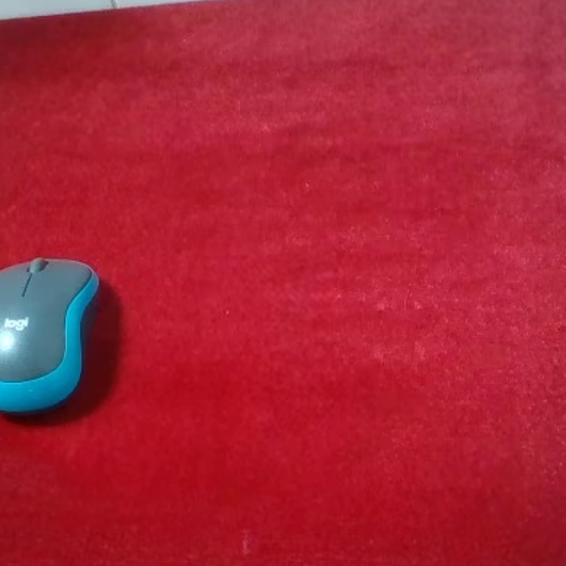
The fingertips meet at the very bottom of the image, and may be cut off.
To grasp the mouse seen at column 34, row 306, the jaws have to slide left.
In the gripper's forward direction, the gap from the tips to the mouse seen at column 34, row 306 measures 298 millimeters.
